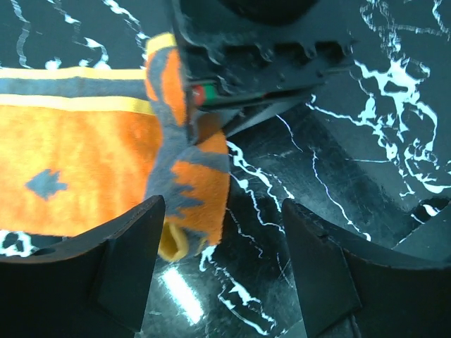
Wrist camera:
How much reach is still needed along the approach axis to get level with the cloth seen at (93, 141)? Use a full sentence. The approach depth from the fingertips to the cloth is about 3.1 inches.
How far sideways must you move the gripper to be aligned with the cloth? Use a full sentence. Laterally, the cloth lies away from the gripper tips by 4.1 inches left.
